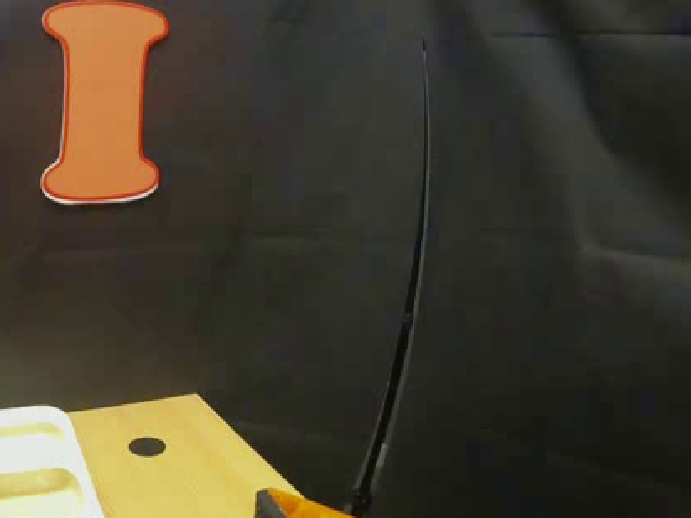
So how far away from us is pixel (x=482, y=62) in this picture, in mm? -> Along the camera's viewing axis, pixel (x=482, y=62) is 928 millimeters out.
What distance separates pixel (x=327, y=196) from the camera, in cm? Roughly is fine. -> The distance between the lens and pixel (x=327, y=196) is 97 centimeters.
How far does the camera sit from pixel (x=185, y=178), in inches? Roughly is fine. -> The camera sees pixel (x=185, y=178) at a depth of 31 inches.
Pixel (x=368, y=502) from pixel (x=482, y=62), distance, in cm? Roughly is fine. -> distance from pixel (x=368, y=502) to pixel (x=482, y=62) is roughly 107 centimeters
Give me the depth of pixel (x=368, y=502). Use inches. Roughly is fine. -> The distance from the camera to pixel (x=368, y=502) is 46 inches.
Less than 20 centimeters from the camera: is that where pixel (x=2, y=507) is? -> No.
